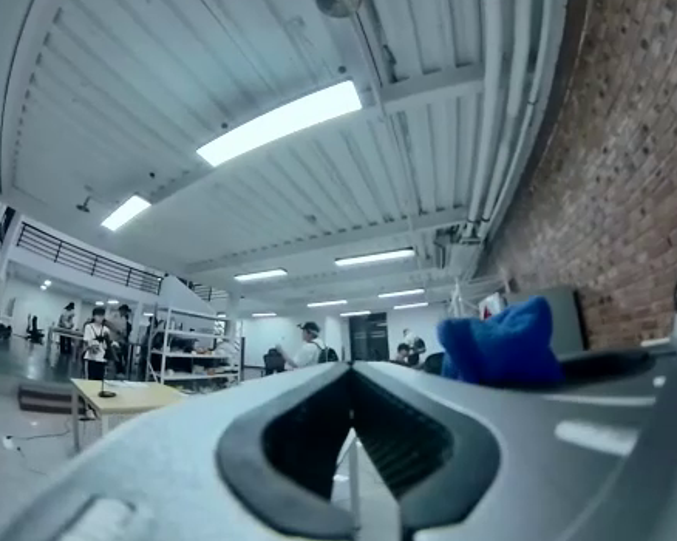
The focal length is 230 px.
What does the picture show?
A wide-angle view past a gripper's fingers shows a large indoor workspace with several people, a yellowish table, white shelving, a blue cloth-like item and a brick wall.
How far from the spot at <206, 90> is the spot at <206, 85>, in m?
0.04
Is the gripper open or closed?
Closed, with the tips together
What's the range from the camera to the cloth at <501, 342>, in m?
0.10
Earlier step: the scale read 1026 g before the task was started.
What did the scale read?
1026 g
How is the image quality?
The room is brightly lit, but the image is somewhat soft with strong wide-angle distortion.
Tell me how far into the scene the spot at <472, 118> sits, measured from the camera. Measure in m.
1.47
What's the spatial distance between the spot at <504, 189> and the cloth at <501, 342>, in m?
2.24
